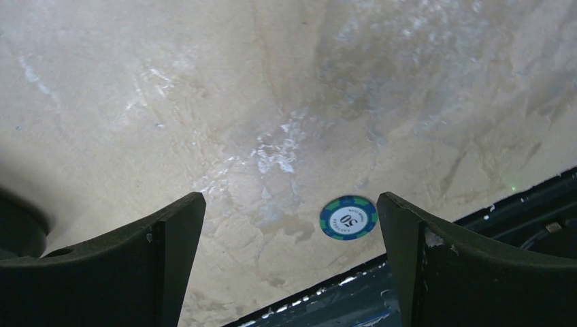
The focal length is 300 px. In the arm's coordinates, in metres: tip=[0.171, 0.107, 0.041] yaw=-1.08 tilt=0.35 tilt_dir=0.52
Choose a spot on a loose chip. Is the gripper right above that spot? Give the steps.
Loose chip: at (348, 217)
Spot straight below the gripper: (291, 162)
Error right in the image ≈ 0.039 m
Error up in the image ≈ -0.044 m
Image right, in the arm's axes = (cos(yaw), sin(yaw)) = (cos(-1.08), sin(-1.08)) = (0.471, -0.882)
Image up, in the arm's axes = (-sin(yaw), cos(yaw)) = (0.882, 0.471)
Move = error right × image right + error up × image up = 0.039 × (0.471, -0.882) + (-0.044) × (0.882, 0.471) = (-0.020, -0.055) m
New position = tip + move = (0.171, 0.107) + (-0.020, -0.055) = (0.151, 0.052) m
Distance to move = √((-0.020)² + (-0.055)²) = 0.059 m
Lined up (within 0.02 m)? 0.059 ≥ 0.02, so no
